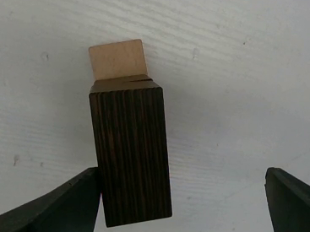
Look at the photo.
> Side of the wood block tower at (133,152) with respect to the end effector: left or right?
left
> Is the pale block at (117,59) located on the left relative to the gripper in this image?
yes
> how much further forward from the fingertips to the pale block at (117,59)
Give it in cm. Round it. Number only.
7
